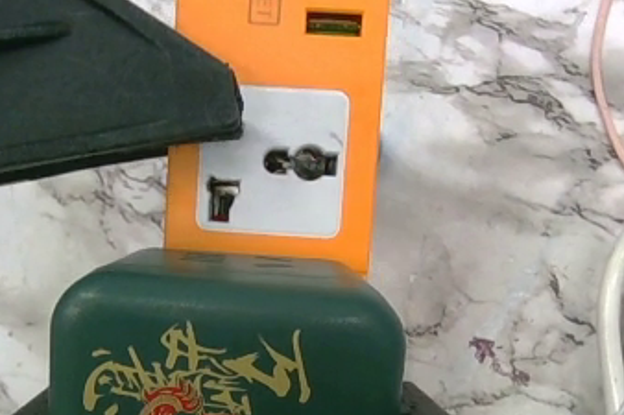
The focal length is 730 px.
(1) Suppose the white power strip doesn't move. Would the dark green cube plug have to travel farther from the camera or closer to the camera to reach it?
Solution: farther
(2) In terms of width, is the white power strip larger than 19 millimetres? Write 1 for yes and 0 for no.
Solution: 1
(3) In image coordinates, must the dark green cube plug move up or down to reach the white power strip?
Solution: up
